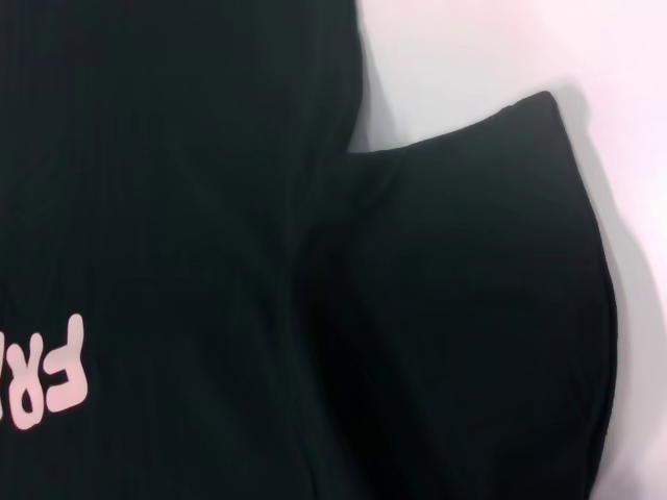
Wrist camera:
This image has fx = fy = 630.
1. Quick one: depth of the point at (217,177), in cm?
The point at (217,177) sits about 28.9 centimetres away.
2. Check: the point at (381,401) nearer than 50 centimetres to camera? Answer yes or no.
Yes
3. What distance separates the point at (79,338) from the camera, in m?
Its depth is about 0.328 metres.
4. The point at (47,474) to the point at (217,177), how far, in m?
About 0.178 metres, straight-line.
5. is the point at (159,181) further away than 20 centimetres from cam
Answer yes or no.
Yes
